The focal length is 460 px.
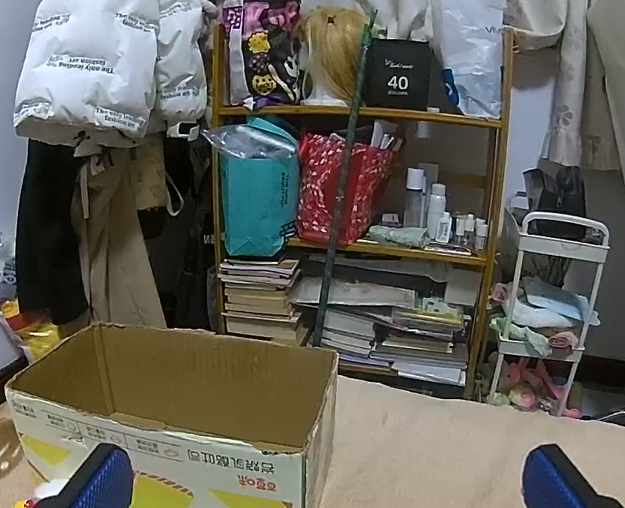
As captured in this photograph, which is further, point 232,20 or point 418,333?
point 418,333

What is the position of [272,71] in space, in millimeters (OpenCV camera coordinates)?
(-97, -443, 1059)

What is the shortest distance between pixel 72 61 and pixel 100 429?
751 millimetres

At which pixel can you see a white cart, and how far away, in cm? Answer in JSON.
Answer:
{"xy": [548, 304], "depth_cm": 93.5}

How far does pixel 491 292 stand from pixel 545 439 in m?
0.658

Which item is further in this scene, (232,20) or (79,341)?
(232,20)

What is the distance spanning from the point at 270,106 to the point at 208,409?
816mm

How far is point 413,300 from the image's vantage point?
3.752 ft

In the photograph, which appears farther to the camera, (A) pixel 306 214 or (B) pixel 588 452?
(A) pixel 306 214

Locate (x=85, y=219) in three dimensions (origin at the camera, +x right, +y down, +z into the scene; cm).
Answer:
(-55.7, -9.8, 104.2)

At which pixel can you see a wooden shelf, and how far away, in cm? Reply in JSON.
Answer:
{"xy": [440, 257], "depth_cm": 105.7}

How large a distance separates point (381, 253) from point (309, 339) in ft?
1.039

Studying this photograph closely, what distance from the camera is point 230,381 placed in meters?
0.412

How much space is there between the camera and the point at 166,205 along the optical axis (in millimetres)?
1195

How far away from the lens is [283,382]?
401mm

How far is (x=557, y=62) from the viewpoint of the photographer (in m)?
1.072

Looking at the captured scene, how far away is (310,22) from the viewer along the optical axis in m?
1.054

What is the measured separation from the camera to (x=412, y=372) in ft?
3.725

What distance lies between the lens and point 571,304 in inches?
37.91
